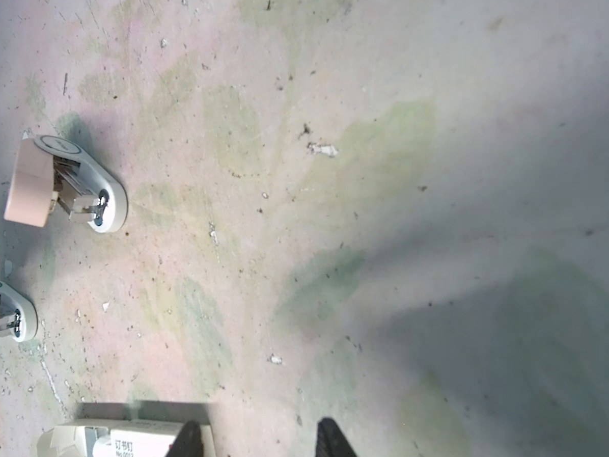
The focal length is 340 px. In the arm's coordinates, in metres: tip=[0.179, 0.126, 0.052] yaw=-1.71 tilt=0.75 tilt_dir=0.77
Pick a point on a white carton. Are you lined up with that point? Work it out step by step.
White carton: at (123, 456)
Going straight down, the gripper lands at: (316, 381)
Error right in the image ≈ -0.095 m
Error up in the image ≈ -0.052 m
Image right, in the arm's axes = (cos(yaw), sin(yaw)) = (cos(-1.71), sin(-1.71)) = (-0.139, -0.990)
Image up, in the arm's axes = (-sin(yaw), cos(yaw)) = (0.990, -0.139)
Move = error right · image right + error up · image up = -0.095 · (-0.139, -0.990) + (-0.052) · (0.990, -0.139) = (-0.038, 0.101) m
Goal = tip + move = (0.179, 0.126) + (-0.038, 0.101) = (0.141, 0.227) m
Distance to move = √((-0.038)² + 0.101²) = 0.108 m
Lined up (within 0.02 m)? 0.108 ≥ 0.02, so no
